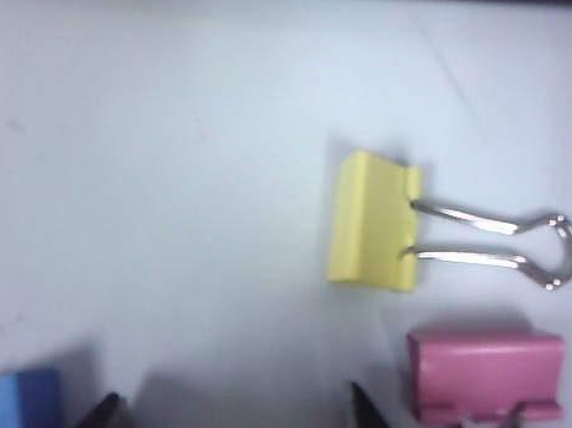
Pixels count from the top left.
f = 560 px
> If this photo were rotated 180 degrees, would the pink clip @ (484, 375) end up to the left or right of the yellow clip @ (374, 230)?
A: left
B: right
A
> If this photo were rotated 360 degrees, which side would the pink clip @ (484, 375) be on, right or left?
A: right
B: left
A
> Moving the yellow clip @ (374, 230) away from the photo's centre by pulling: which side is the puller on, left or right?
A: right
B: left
A
